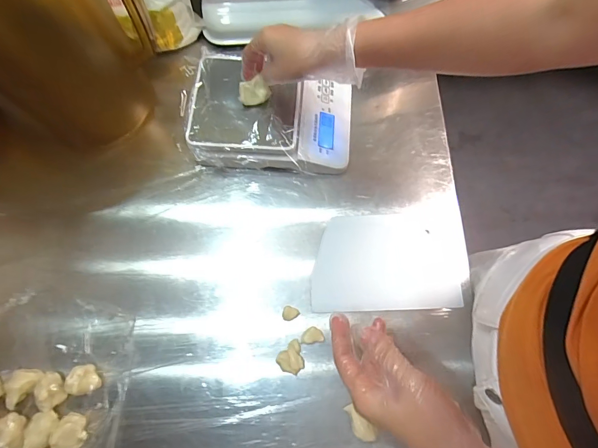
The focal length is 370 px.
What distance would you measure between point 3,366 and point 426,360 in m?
0.516

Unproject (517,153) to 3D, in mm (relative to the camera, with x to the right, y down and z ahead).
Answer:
(952, -307, 1625)

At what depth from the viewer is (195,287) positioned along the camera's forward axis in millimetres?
478

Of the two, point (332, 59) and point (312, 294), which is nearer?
point (332, 59)

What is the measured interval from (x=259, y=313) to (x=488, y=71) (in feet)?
1.202

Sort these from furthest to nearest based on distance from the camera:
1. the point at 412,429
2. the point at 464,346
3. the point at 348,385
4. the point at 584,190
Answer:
the point at 584,190, the point at 464,346, the point at 348,385, the point at 412,429

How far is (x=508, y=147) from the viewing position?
1634mm

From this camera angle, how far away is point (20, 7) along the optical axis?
0.403 metres

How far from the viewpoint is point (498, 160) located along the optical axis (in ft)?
5.358

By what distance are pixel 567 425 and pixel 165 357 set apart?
0.419 m

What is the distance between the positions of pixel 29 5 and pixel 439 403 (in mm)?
554

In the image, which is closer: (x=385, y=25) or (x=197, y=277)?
(x=385, y=25)

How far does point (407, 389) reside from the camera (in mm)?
277

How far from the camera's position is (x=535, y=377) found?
31.6 cm

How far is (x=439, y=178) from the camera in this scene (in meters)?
0.532

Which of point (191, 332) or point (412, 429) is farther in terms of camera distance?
point (191, 332)

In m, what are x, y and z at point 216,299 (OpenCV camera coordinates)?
(-0.105, 0.096, 0.476)

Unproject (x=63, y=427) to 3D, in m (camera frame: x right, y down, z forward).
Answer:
(-0.264, 0.229, 0.419)

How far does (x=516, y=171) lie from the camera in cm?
161.2

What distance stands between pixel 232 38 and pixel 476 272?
51.6cm

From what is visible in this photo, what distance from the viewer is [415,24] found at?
0.363 meters

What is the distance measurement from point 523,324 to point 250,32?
0.562 m

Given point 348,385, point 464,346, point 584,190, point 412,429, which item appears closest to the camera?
point 412,429
